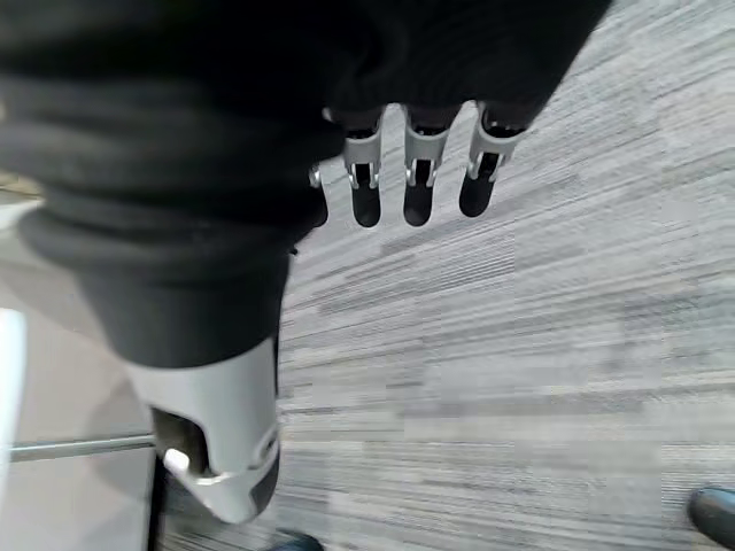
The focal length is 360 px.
The camera's distance to the spot at (482, 292) is greater than its distance to the spot at (417, 100) by 594 mm.
Along the camera's viewing axis, the spot at (175, 444) is 69 mm out.
The spot at (606, 401) appears at a camera distance of 525 mm.
distance from the spot at (561, 66) to the spot at (606, 401) is roughly 600 mm
